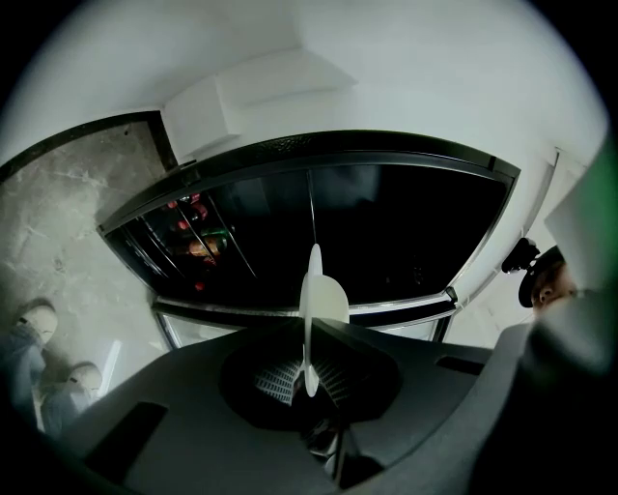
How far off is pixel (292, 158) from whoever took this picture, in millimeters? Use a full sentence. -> From the lens, pixel (292, 158) is about 123 millimeters away.
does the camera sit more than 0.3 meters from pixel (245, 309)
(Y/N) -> Y
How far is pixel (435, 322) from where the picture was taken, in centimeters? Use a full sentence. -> Relative to the camera, pixel (435, 322) sits at a depth of 30.4 centimeters.
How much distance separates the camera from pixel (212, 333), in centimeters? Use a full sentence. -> Looking through the camera, pixel (212, 333) is about 42.2 centimeters away.
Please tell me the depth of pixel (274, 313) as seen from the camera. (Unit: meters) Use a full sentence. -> From where the picture was taken, pixel (274, 313) is about 0.355 meters away.
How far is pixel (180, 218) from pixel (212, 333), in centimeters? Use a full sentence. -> Pixel (212, 333) lies at a distance from pixel (180, 218) of about 39.8 centimeters.
